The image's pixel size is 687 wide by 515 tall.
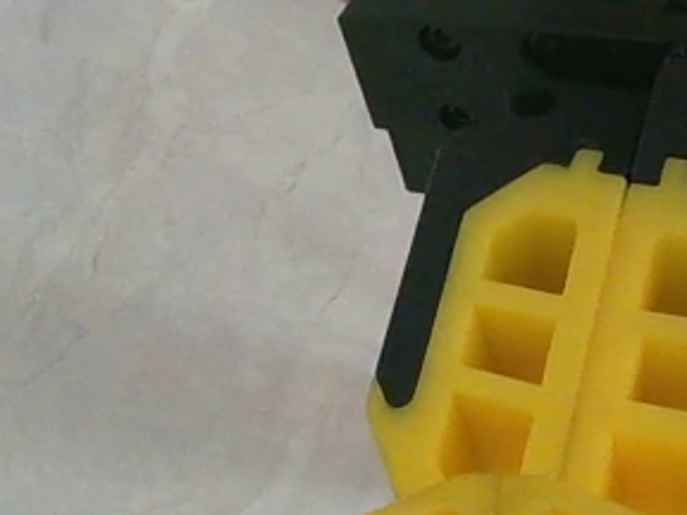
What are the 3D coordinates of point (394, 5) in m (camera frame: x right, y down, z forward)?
(0.008, -0.037, 0.137)

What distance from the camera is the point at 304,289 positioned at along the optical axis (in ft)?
1.879

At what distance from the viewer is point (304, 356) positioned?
55.3 centimetres

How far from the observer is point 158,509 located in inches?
18.38

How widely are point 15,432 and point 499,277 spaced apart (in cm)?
37.2

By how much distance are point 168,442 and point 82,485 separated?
4.7 centimetres

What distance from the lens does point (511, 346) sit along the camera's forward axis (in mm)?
113

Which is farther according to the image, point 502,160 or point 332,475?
point 332,475

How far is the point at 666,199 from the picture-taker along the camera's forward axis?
107 millimetres

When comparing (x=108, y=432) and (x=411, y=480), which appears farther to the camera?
(x=108, y=432)

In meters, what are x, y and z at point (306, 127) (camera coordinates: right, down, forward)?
(-0.023, -0.087, 0.629)

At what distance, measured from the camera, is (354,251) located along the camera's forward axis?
609mm

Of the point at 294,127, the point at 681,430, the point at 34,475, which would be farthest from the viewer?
the point at 294,127

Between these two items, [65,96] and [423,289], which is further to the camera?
[65,96]

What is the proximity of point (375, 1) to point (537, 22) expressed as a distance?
0.087 ft

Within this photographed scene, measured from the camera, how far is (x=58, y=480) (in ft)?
1.463

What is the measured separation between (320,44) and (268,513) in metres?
0.332

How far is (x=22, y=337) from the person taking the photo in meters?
0.462

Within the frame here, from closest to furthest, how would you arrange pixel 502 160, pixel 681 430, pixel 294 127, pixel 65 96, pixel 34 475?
pixel 681 430 < pixel 502 160 < pixel 34 475 < pixel 65 96 < pixel 294 127

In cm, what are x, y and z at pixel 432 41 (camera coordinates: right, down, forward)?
(1.3, -3.2, 13.7)

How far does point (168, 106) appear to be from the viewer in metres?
0.567

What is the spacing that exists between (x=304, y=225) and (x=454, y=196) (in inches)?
18.75
